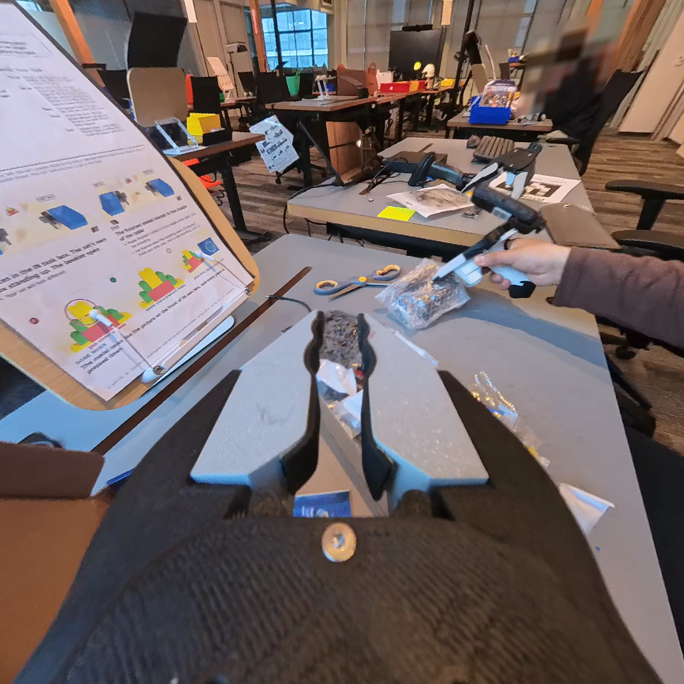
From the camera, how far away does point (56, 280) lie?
303 millimetres

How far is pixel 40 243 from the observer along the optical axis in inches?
11.71

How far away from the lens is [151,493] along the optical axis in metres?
0.060

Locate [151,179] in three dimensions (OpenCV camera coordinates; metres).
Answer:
(-0.267, -0.228, 0.402)

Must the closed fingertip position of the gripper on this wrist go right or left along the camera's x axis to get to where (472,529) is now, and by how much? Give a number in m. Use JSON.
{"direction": "right", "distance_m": 0.025}

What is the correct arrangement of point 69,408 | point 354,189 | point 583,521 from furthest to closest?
1. point 354,189
2. point 69,408
3. point 583,521

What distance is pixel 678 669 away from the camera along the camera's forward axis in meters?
0.221

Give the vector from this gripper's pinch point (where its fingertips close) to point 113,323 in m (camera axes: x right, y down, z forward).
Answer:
(-0.268, -0.007, 0.184)

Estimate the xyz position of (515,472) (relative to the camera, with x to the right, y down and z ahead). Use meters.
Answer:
(0.039, 0.030, 0.065)

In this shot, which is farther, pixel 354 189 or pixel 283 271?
pixel 354 189

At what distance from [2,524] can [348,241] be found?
3.124 feet

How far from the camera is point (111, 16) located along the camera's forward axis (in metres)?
4.206

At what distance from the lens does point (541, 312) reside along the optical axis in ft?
1.798

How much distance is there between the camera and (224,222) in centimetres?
49.1

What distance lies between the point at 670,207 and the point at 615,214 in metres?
0.594

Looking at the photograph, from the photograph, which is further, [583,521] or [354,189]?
[354,189]

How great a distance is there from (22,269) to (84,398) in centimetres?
14.0

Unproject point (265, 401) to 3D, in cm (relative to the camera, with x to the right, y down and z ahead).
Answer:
(-2.2, 1.7, 8.3)

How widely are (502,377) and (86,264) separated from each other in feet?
1.847

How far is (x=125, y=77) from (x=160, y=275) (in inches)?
182.80

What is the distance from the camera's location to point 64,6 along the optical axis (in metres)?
3.702

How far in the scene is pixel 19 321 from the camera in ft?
0.907

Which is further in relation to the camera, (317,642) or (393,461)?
(393,461)

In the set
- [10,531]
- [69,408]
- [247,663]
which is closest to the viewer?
[247,663]

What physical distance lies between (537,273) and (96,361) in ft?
1.932

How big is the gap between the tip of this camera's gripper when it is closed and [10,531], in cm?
28.8

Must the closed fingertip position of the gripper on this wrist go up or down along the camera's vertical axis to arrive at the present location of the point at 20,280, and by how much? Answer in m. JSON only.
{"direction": "up", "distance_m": 0.045}
